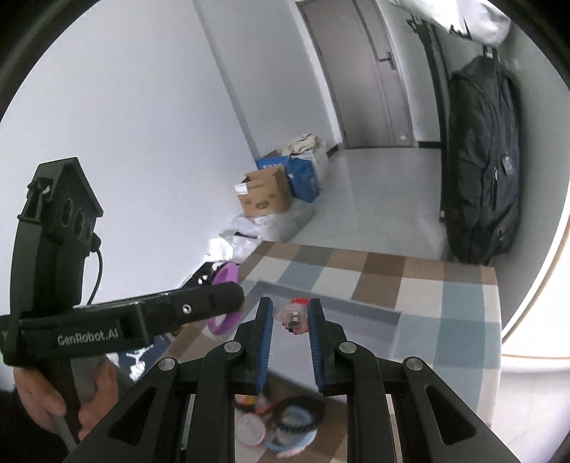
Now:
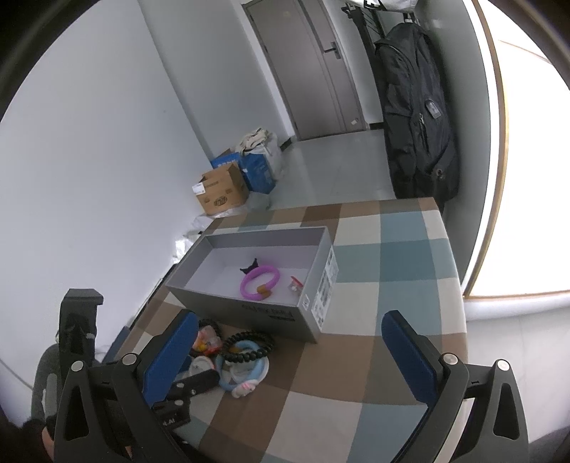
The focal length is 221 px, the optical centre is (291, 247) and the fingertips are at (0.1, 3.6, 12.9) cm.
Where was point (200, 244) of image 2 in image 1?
[253, 288]
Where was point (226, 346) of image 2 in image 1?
[275, 411]
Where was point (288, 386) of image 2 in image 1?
[332, 453]
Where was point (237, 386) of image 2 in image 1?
[281, 450]
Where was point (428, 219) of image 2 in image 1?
[487, 295]
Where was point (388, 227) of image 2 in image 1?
[450, 299]
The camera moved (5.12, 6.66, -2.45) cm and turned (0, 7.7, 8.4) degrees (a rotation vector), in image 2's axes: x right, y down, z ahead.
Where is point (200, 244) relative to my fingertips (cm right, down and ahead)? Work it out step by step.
Match in image 1: (253, 288)
Lens distortion: small
Corrected for the turn = (253, 288) rotated by (0, -7.7, -8.4) degrees = (228, 297)
Parallax in y = 297 − 244 = 53 px
Pixels from centre = 297 − 247 = 50 px
Depth = (focal length × move down − pixels from centre × move ahead) / parallax = (221 × 6.66 − 50 × (-2.45)) / 53 = (1471.86 − (-122.5)) / 53 = 1594.36 / 53 = 30.1 cm
Right of the camera ≈ -13.2 cm
Down from the camera ≈ -0.5 cm
Offset = (right, down, depth) − fingertips = (-13.2, -0.5, 30.1) − (0.1, 3.6, 12.9) = (-13.3, -4.1, 17.2) cm
Between the fingers? no
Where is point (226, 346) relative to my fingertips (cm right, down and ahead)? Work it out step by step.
Match in image 1: (275, 411)
Lens distortion: too large to triangulate
Depth ≈ 19.8 cm
Right of the camera ≈ -6.5 cm
Down from the camera ≈ 9.9 cm
Offset = (right, down, depth) − fingertips = (-6.5, 9.9, 19.8) − (0.1, 3.6, 12.9) = (-6.6, 6.3, 6.9) cm
Between the fingers? no
